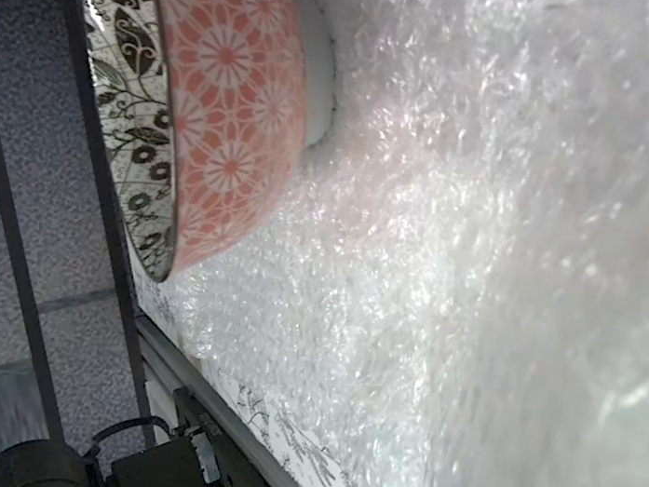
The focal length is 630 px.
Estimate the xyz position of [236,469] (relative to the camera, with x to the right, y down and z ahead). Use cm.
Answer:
(-4.7, 12.6, 39.4)

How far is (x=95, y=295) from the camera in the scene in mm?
733

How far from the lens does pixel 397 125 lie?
0.174 m

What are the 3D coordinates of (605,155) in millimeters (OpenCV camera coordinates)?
(52, -15, 108)

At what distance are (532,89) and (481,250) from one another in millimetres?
40

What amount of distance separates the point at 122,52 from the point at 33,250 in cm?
51.0

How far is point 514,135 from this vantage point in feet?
0.431

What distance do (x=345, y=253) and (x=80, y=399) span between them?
0.606 metres

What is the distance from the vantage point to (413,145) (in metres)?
0.168

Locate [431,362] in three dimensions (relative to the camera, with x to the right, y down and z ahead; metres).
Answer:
(0.032, 0.032, 0.179)

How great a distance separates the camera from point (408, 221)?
6.96 inches

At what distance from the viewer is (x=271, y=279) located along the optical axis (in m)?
0.287

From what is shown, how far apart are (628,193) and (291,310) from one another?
0.182m

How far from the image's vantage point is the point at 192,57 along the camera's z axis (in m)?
0.153

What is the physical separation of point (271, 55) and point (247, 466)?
0.281m

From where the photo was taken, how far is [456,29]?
14.3cm

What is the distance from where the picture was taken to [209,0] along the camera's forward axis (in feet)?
0.515
